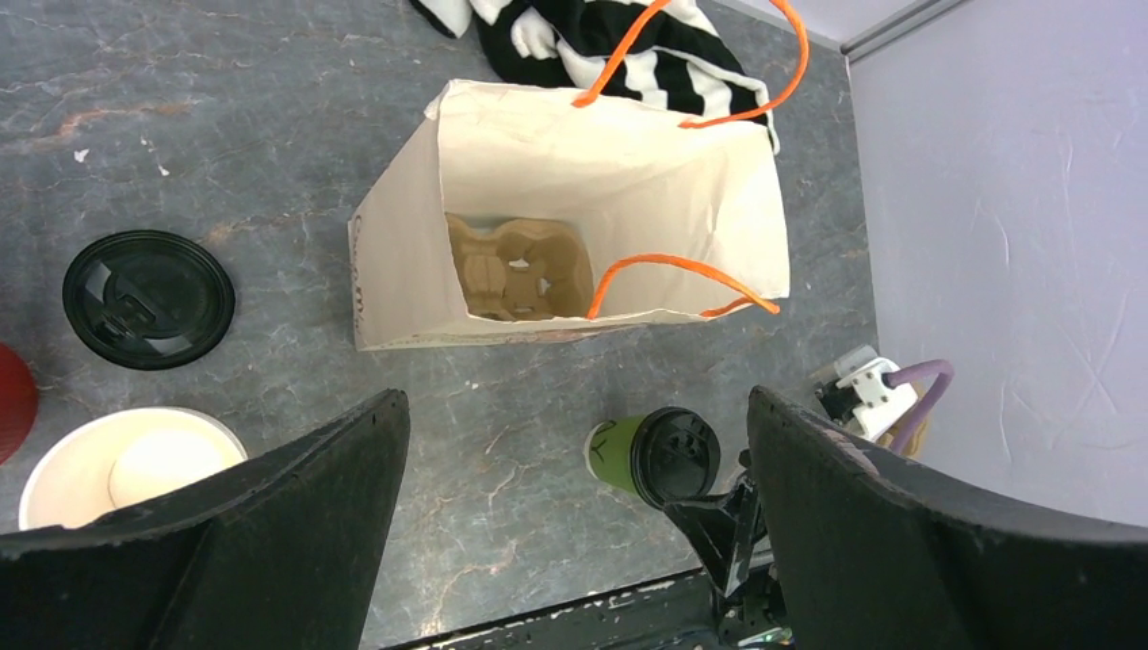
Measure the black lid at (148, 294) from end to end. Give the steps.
Actual span: about 9.4 cm
Endpoints: (148, 230), (148, 369)
Span in the image = 369 - 230 = 139 px
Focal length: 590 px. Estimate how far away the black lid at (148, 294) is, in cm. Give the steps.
Distance from the camera = focal length * actual span / span in the image = 590 * 9.4 / 139 = 39.9 cm
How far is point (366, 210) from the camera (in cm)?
40.8
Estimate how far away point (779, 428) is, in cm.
12.4
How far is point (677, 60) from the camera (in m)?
0.70
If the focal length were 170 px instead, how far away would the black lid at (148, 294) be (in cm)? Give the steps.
Distance from the camera = focal length * actual span / span in the image = 170 * 9.4 / 139 = 11.5 cm
